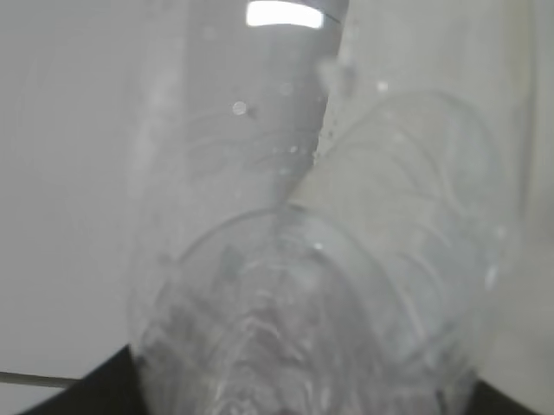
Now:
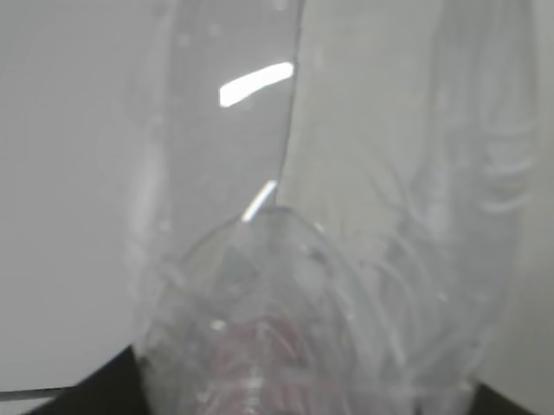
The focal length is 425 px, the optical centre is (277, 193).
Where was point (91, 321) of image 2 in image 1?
out of view
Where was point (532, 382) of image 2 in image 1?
out of view
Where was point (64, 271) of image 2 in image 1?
out of view
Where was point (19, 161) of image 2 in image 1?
out of view
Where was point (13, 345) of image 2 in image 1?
out of view
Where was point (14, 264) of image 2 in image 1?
out of view
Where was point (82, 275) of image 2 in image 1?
out of view
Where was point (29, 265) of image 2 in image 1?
out of view
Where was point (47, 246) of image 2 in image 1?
out of view
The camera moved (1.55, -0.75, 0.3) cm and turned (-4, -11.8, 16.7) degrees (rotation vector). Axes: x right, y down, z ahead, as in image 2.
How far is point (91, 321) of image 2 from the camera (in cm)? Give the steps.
Match in image 1: out of view, so can't triangulate
Estimated depth ≈ 32.4 cm
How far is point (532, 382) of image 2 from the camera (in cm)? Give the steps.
Match in image 1: out of view, so can't triangulate
Estimated depth ≈ 23.0 cm
